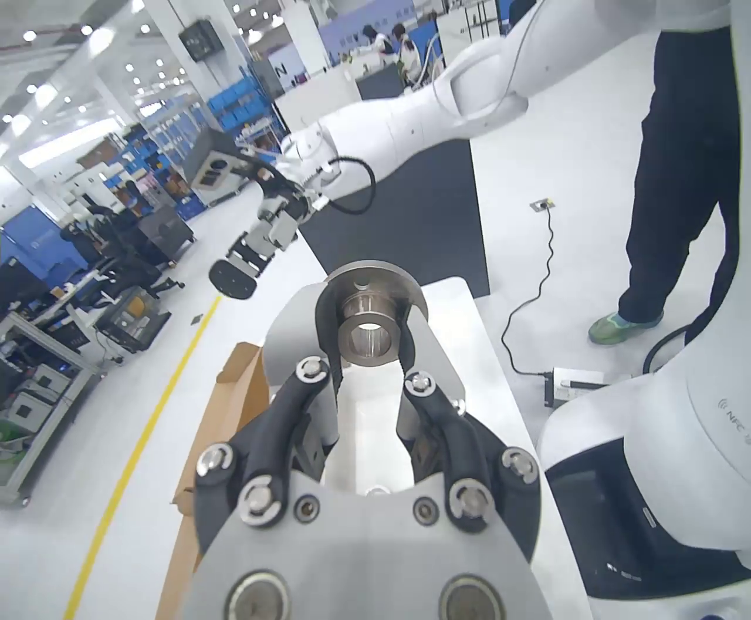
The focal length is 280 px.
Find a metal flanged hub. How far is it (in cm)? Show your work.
Location: (374, 293)
Edges: (371, 260), (389, 361)
Size in pixels = √((389 − 371)² + (361 − 260)²) = 103 px
Physical size ≈ 4.7 cm
Distance from the camera = focal length × physical size ÷ size in pixels = 280 × 4.7 ÷ 103 = 12.8 cm
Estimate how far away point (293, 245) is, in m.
2.908
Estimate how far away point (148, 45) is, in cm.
494.2
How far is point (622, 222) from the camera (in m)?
1.465
